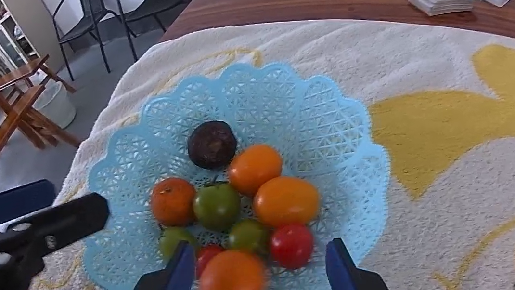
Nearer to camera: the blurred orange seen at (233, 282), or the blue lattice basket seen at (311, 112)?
blurred orange
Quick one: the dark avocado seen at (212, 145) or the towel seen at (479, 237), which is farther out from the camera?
dark avocado
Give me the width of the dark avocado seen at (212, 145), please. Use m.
0.042
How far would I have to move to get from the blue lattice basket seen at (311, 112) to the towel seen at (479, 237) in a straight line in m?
0.161
